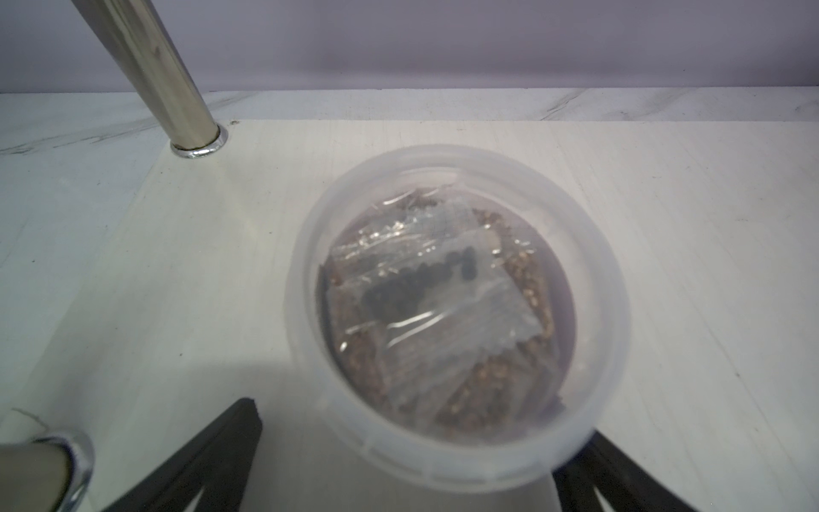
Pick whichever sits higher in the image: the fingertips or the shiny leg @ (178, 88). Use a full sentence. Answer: In the image, the shiny leg @ (178, 88) appears higher than the fingertips.
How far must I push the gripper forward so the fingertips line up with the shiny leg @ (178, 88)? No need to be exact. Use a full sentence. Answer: In the pointing direction, the distance still to close between the jaws and the shiny leg @ (178, 88) is 10 cm.
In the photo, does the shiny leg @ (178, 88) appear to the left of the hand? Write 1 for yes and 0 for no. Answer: 1
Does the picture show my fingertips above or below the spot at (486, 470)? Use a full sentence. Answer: In the picture, the fingertips are above the spot at (486, 470).
